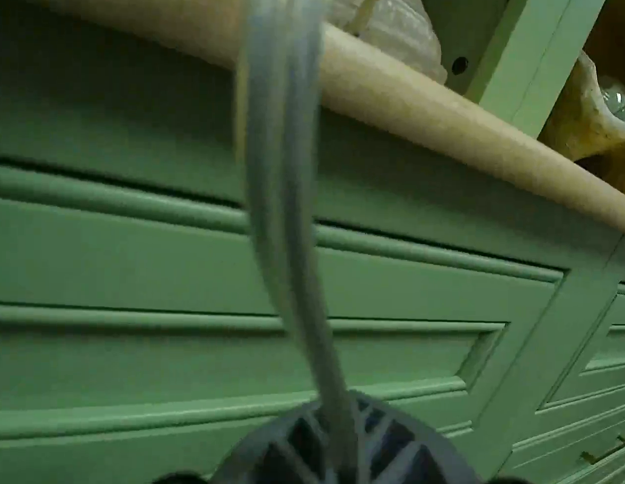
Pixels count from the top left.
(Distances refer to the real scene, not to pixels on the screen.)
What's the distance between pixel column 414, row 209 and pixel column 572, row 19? 322 mm.
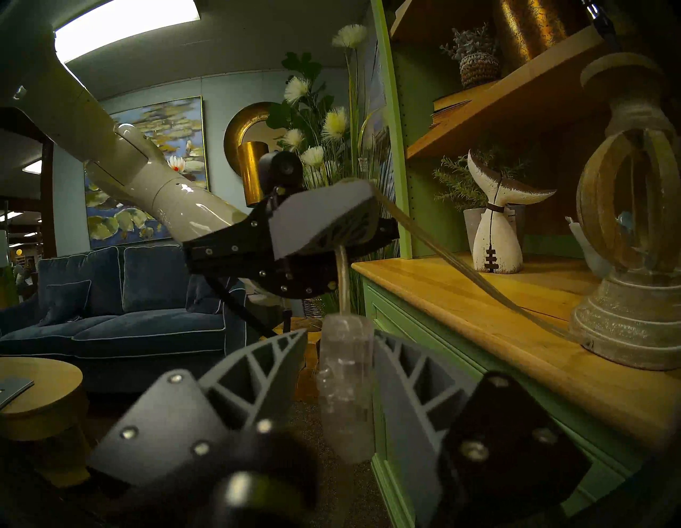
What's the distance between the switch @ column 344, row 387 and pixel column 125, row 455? 83 mm.
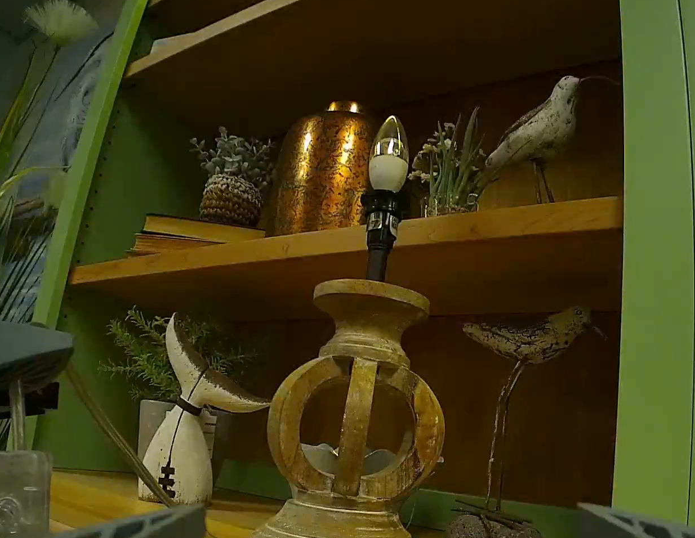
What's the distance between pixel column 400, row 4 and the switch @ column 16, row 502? 731 mm.
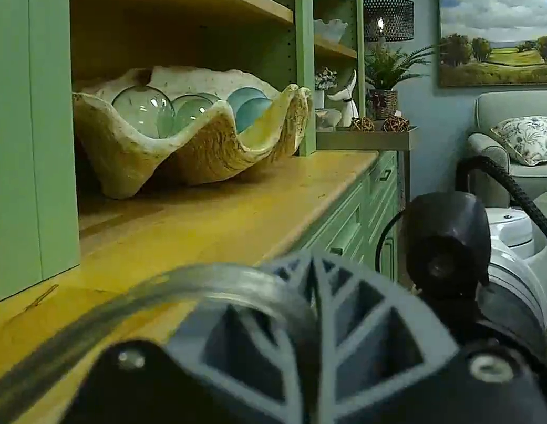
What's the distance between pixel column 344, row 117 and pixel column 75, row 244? 1311 mm.
